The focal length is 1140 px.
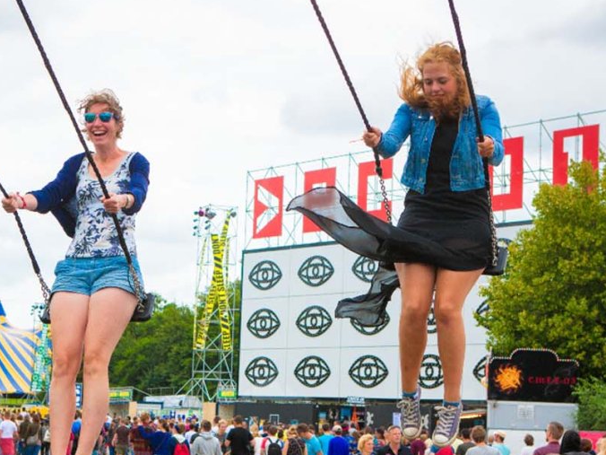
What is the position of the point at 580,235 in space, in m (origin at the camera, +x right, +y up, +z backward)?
(9.79, -0.28, -41.05)

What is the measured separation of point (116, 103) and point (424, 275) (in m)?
1.95

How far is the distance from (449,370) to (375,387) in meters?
56.9

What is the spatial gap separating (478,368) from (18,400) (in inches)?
1213

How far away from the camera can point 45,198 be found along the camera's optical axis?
6147 mm

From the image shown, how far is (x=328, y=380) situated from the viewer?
6471 cm

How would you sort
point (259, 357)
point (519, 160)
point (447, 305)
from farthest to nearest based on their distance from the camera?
point (259, 357) > point (519, 160) > point (447, 305)

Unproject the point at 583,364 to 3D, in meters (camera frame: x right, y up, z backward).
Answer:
(9.80, -4.81, -40.77)

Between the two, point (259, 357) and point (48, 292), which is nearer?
point (48, 292)

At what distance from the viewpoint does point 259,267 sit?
6899 centimetres

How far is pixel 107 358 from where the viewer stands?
5.90 meters

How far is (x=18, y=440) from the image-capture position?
43.6 metres

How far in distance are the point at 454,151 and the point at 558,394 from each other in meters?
30.8

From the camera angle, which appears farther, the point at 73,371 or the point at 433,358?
the point at 433,358

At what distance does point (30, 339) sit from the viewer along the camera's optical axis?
68.2 m

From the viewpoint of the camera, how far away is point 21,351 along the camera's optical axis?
66.3 metres

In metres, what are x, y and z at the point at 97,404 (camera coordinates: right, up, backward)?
(-1.07, -0.92, -5.91)

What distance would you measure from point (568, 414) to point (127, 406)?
42.2 meters

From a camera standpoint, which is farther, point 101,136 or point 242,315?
point 242,315

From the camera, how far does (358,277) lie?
62.7 metres

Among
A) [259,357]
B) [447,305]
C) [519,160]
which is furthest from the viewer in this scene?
[259,357]

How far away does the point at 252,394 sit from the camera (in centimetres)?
6970

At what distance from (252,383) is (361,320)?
63959 millimetres
